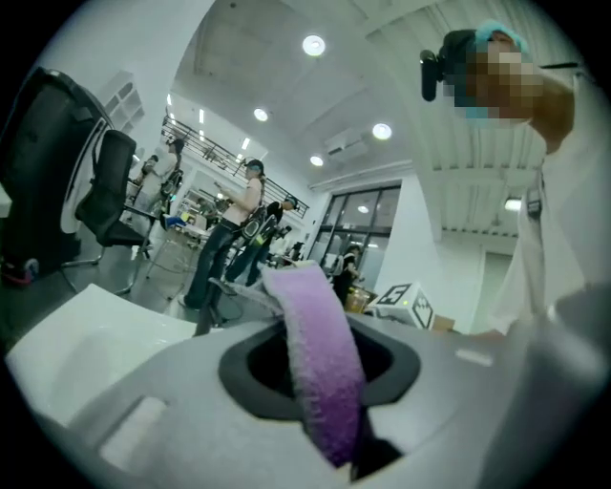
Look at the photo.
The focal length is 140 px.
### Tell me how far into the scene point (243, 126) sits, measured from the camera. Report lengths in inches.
roughly 190.3 in

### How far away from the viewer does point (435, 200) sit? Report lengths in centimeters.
roughly 186.1 cm

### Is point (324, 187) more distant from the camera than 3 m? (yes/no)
yes

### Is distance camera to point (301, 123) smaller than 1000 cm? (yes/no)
yes

